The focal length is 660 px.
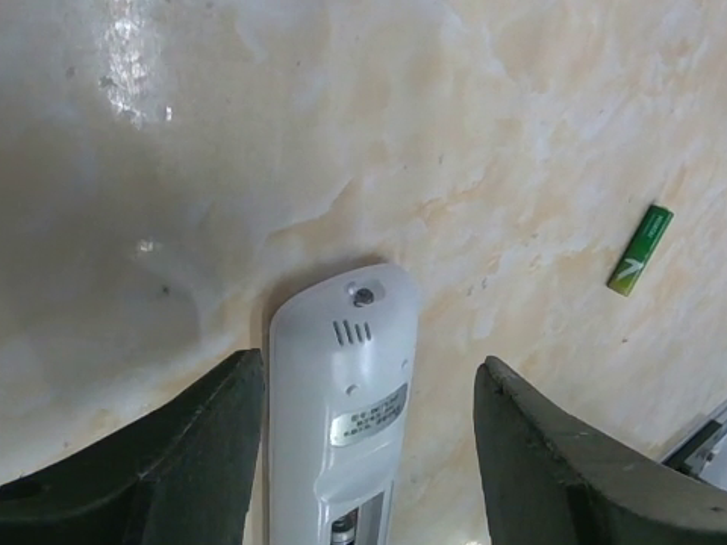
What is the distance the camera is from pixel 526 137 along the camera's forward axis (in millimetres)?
209

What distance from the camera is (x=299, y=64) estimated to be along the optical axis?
0.461ft

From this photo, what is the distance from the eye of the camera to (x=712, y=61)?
10.86 inches

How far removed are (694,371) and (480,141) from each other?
38.8 cm

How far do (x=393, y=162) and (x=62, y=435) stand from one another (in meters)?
0.103

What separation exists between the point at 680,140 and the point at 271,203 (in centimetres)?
21.6

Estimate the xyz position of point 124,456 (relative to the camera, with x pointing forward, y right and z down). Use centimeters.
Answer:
(8.6, -3.2, 2.5)

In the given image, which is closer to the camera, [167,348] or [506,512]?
[506,512]

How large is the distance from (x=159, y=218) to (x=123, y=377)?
0.038 meters

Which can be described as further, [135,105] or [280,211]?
[280,211]

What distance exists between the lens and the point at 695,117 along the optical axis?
0.955 feet

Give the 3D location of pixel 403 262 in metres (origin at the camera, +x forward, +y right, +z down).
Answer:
(0.195, 0.012, -0.003)

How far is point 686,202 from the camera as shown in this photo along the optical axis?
12.87 inches

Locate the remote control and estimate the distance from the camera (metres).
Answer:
[340,407], 0.170 metres

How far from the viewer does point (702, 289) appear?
1.352 ft

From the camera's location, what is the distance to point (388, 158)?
171 millimetres

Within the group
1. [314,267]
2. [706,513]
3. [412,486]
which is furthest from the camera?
[412,486]

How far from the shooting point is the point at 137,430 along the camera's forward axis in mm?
97
